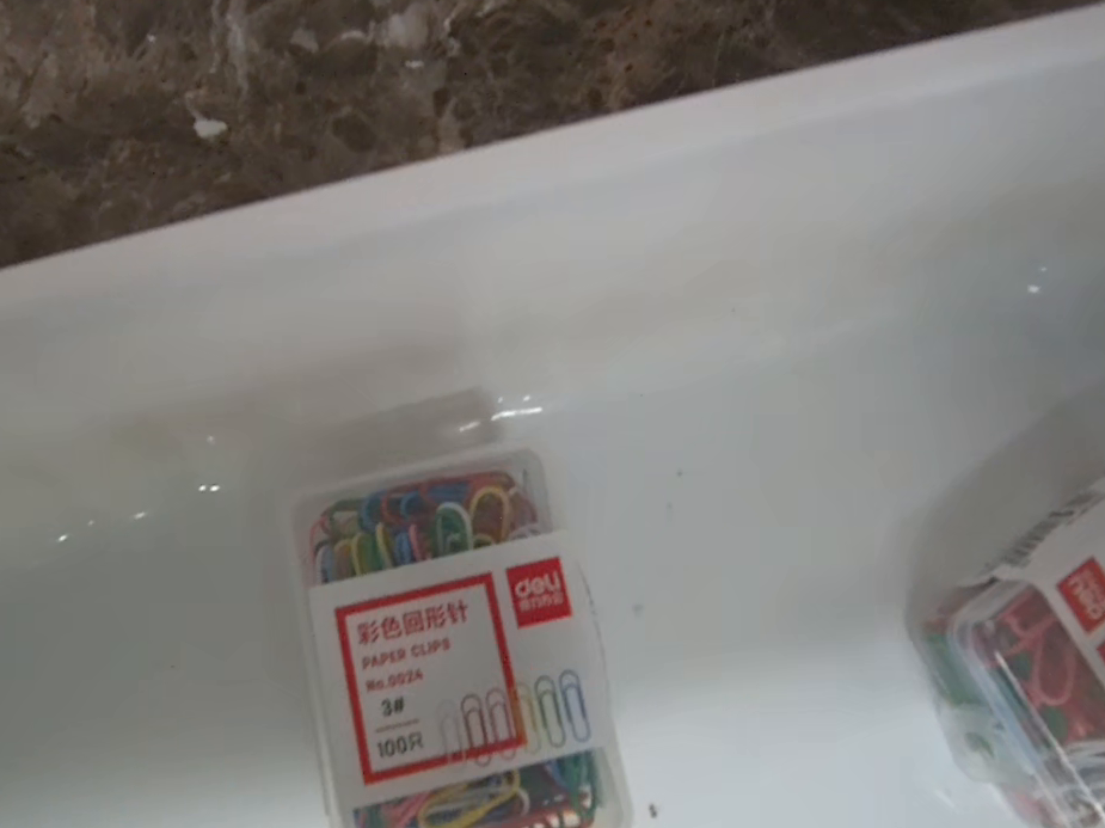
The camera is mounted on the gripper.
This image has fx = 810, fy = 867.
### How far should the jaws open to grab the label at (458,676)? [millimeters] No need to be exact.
~49mm

